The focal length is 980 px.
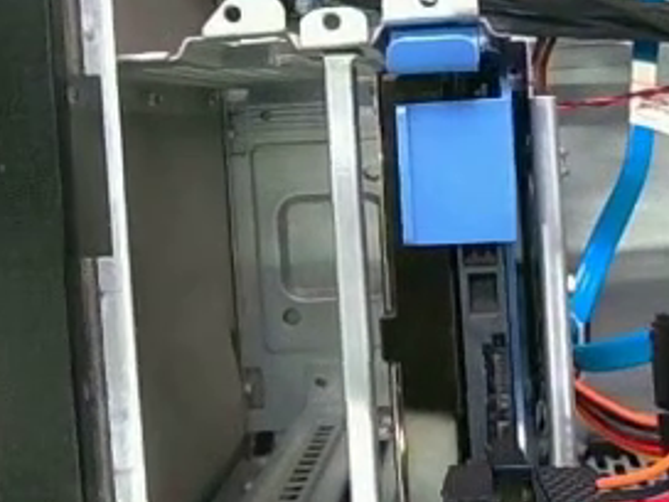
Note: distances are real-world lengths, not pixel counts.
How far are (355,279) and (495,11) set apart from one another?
10.2 centimetres

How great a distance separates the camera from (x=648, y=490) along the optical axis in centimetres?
18.1

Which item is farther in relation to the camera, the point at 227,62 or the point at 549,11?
the point at 549,11

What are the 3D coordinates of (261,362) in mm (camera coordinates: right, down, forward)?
(-24, 38, 346)

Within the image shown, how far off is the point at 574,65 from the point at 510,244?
15.8cm

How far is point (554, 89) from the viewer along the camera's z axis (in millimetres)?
322

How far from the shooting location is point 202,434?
11.11 inches

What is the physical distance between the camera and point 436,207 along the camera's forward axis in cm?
17.8

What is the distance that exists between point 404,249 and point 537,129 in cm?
3.4

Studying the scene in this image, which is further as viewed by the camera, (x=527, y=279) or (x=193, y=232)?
(x=193, y=232)

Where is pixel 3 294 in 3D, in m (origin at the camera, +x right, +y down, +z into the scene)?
(-0.056, 0.007, 0.175)

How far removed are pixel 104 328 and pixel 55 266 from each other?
0.015m

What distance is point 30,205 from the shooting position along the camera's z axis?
17.2cm

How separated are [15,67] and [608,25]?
150 millimetres

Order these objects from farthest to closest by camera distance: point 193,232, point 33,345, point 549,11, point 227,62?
1. point 193,232
2. point 549,11
3. point 227,62
4. point 33,345

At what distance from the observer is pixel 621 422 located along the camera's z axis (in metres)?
0.234

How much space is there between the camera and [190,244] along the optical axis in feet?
0.946

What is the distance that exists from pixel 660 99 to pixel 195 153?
0.452 ft

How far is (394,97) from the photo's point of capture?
0.584 feet

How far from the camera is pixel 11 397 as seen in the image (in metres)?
0.177

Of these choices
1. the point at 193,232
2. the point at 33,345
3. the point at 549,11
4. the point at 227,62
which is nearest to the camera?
the point at 33,345

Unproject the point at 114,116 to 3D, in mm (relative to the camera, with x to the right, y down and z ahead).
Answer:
(-38, -24, 175)
